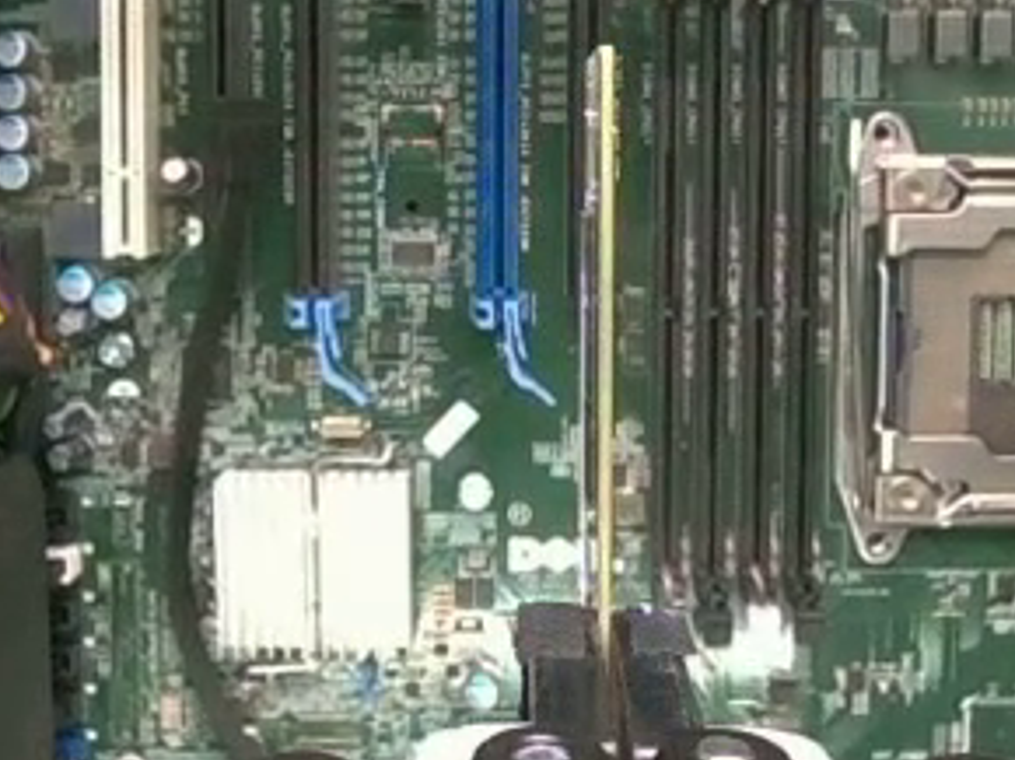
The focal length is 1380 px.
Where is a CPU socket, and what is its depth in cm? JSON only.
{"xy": [1002, 281], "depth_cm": 31.1}
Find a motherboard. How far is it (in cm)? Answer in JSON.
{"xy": [824, 229], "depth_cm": 31.2}
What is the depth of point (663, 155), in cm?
31.1
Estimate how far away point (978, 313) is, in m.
0.312
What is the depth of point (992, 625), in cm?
31.9
